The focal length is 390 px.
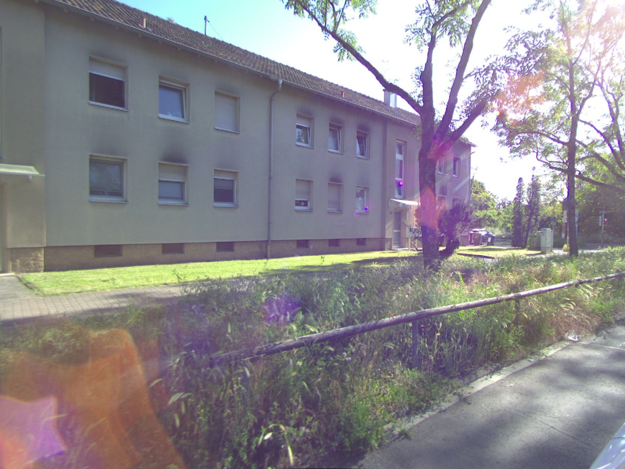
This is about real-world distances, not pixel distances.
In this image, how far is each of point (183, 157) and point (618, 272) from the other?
12.9m

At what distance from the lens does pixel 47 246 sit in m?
11.1

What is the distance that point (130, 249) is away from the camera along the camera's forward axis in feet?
41.2

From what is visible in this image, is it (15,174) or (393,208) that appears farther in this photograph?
(393,208)

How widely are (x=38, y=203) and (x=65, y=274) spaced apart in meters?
2.40

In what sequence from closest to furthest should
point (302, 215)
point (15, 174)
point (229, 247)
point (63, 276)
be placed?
point (63, 276) → point (15, 174) → point (229, 247) → point (302, 215)

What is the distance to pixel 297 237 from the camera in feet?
56.2

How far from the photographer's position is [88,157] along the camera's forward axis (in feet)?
38.6

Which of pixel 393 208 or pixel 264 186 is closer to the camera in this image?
pixel 264 186

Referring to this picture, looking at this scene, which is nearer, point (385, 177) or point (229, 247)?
point (229, 247)

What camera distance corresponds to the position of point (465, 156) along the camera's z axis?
2729 centimetres

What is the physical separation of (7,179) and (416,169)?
19.4m

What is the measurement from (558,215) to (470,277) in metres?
46.0

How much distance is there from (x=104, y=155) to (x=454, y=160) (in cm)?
2405

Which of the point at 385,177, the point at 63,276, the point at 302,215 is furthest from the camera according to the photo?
the point at 385,177

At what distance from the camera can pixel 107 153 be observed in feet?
39.3

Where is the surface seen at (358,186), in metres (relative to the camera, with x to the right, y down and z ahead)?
(2.38, -2.40, 20.02)

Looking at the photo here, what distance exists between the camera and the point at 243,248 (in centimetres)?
1533

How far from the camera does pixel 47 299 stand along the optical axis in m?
7.15

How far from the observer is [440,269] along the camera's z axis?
7.70 metres

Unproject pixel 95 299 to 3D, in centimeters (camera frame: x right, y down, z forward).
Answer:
(-396, 114, 724)

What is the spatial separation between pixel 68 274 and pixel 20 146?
11.8 ft

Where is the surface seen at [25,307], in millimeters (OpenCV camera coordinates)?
(-4720, 1152, 6586)
